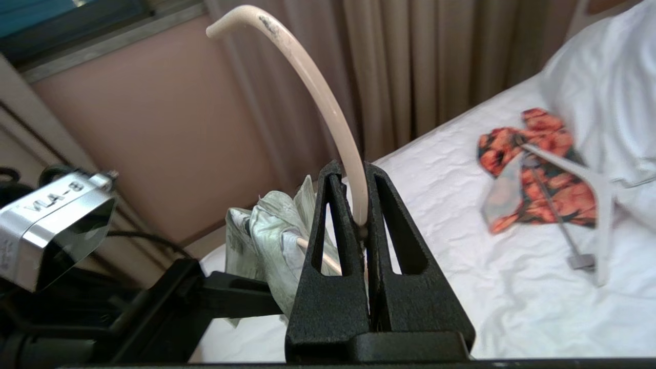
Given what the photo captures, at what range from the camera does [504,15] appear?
1710 mm

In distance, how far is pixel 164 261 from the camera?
176.1 centimetres

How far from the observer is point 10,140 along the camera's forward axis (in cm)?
110.1

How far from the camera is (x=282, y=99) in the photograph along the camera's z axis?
176.2 cm

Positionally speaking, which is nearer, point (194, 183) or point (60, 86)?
point (60, 86)

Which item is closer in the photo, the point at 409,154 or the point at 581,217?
the point at 581,217

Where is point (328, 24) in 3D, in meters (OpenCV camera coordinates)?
(-0.003, -0.808, 1.636)

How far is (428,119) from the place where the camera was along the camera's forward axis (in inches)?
73.33

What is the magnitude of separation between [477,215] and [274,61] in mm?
1210

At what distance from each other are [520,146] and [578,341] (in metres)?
0.551

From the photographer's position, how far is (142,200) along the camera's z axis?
5.517 ft

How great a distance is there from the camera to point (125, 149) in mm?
1503

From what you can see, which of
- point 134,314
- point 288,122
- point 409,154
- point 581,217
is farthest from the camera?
point 288,122

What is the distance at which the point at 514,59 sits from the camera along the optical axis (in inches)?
73.79

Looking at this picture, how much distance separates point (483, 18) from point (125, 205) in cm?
202.1

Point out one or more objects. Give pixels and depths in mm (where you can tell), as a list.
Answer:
- orange-red floral garment (537, 179): 902 mm
- white hanger (600, 205)
- curtains (410, 66): 1724 mm

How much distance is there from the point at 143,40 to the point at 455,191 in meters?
1.327

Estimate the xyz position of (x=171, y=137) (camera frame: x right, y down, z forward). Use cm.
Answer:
(-76.5, -23.6, 158.5)
